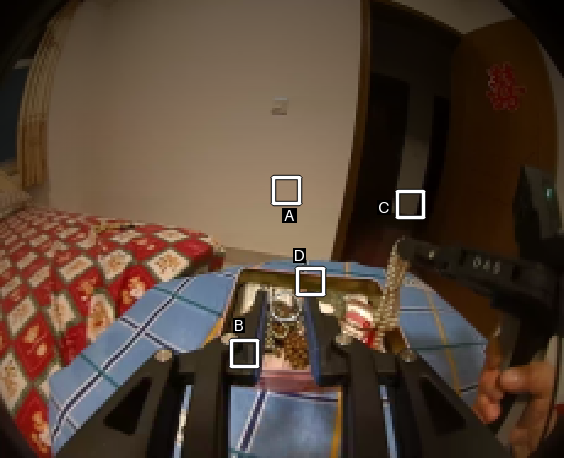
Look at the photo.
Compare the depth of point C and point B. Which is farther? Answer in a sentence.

Comparing how far point C and point B are from the camera, the farther is point C.

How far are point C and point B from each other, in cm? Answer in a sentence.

A straight line from point C to point B would be 335.1 centimeters long.

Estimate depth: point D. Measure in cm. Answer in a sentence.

Point D appears at a camera distance of 30.4 centimeters.

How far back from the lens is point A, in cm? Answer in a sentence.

From the viewpoint of this photo, point A is 128.9 centimeters away.

